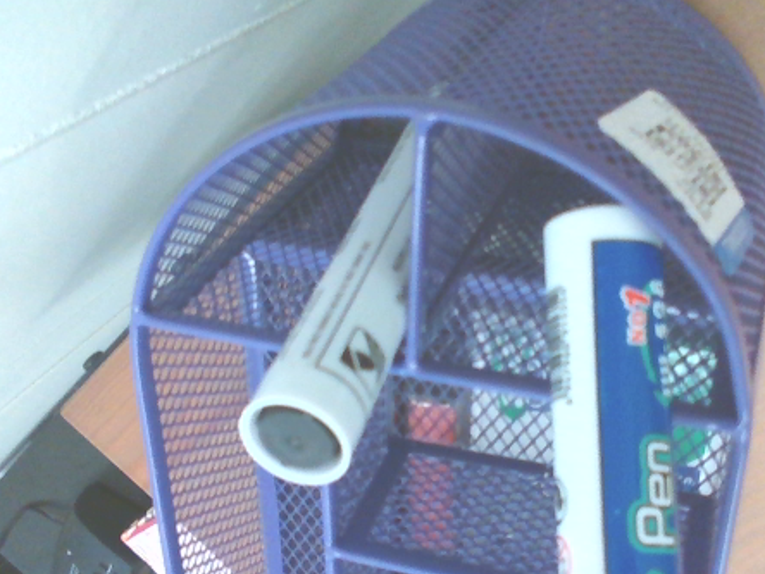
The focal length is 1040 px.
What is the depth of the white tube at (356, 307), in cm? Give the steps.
Physical size: about 1.6 cm
Endpoints: (318, 286), (403, 334)
Size in pixels = sqrt((403 - 318)^2 + (334 - 286)^2) = 98 px
Depth = focal length * physical size / size in pixels = 1040 * 1.6 / 98 = 17.0 cm
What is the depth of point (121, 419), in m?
0.35
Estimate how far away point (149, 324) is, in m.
0.19
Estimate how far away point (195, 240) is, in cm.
19.3
